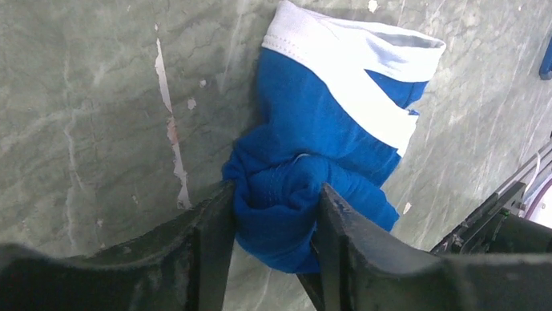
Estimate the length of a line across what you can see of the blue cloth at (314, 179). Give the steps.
Actual size ≈ 7.7 cm
Endpoints: (285, 271), (339, 105)
Size in pixels = √((339 − 285)² + (271 − 105)²) = 175 px
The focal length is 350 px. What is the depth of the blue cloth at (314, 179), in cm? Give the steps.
Depth = focal length × actual size ÷ size in pixels = 350 × 7.7 ÷ 175 = 15.4 cm
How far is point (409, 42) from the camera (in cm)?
19.1
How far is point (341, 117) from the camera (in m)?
0.158
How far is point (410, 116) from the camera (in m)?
0.194
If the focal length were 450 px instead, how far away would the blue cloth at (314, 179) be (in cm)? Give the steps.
Depth = focal length × actual size ÷ size in pixels = 450 × 7.7 ÷ 175 = 19.8 cm
